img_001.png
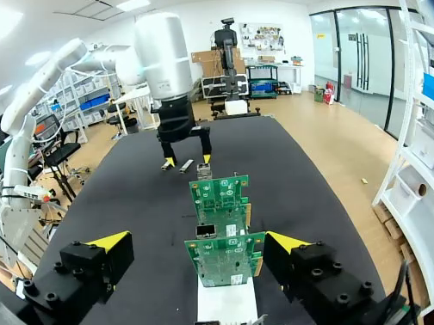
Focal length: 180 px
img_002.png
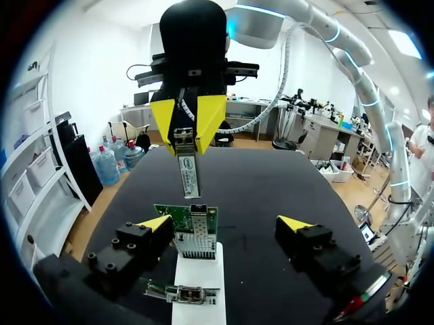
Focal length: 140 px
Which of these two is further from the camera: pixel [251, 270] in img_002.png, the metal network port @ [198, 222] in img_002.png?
pixel [251, 270] in img_002.png
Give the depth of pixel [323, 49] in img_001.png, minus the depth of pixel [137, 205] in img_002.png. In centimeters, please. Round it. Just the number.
279
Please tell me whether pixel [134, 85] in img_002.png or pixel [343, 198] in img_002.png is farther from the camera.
pixel [134, 85] in img_002.png
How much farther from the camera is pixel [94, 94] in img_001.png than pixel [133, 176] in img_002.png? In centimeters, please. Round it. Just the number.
286
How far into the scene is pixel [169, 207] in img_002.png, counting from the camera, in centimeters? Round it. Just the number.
13
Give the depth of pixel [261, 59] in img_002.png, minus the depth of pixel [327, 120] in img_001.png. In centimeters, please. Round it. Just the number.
-33
